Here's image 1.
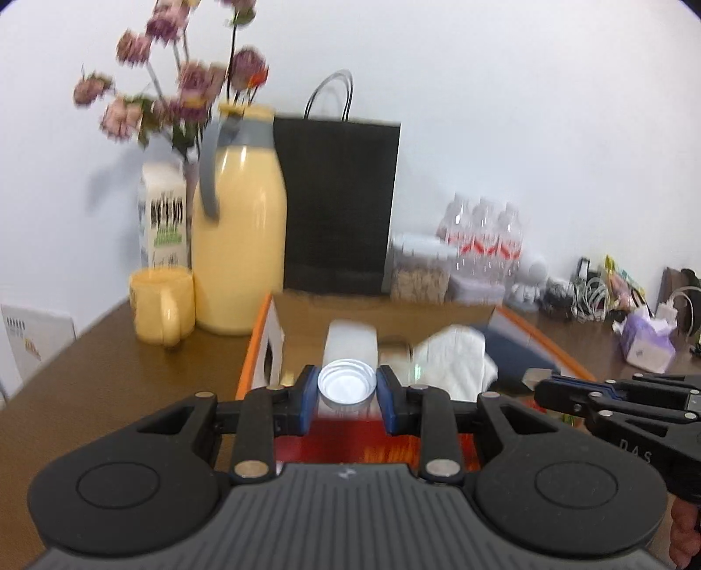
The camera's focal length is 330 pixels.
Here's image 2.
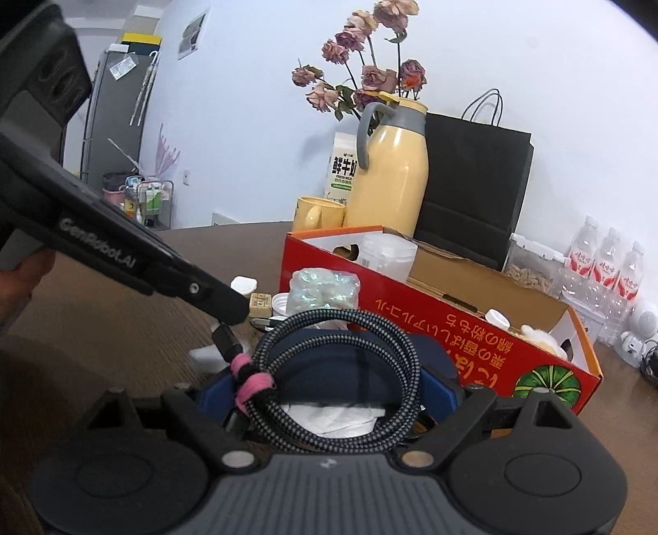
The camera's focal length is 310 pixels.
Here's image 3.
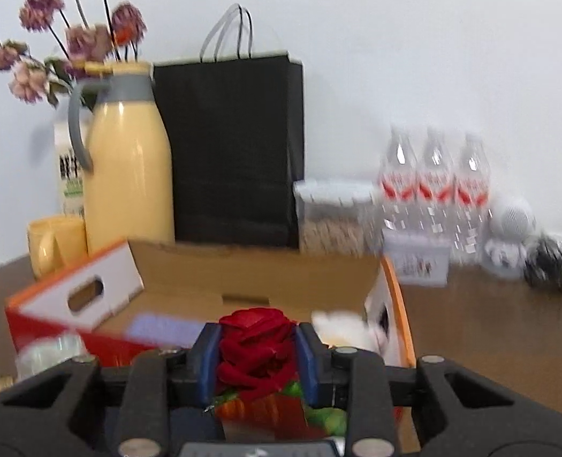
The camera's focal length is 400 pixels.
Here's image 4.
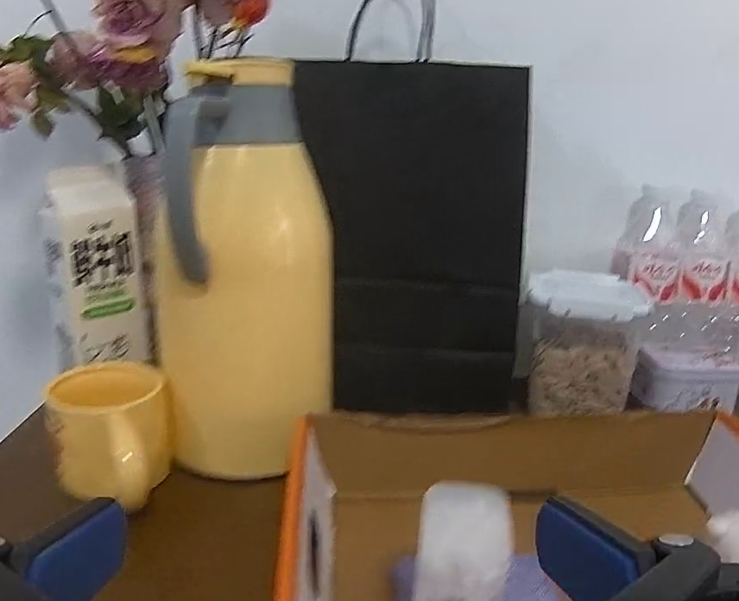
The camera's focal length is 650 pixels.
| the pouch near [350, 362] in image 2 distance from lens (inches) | 7 |
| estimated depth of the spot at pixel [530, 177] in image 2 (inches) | 21 |
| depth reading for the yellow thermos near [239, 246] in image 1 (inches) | 16 |
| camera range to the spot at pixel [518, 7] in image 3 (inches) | 21 |
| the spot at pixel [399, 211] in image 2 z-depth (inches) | 21 |
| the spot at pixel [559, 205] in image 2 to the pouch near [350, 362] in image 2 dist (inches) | 25 |
